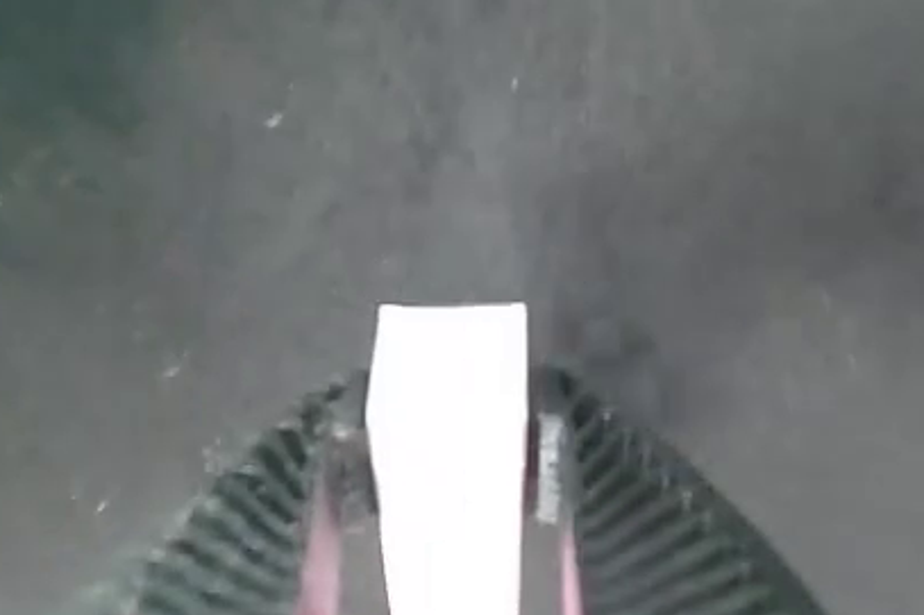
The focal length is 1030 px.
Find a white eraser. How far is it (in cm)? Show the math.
Pixel: (448, 373)
Edges: (378, 494), (521, 494)
Size in pixels = 521 - 378 = 143 px
True size: about 1.7 cm
Depth = focal length * true size / size in pixels = 1030 * 1.7 / 143 = 12.2 cm
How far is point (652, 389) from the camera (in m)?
0.164
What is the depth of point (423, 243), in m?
0.153
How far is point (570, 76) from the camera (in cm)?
13.6
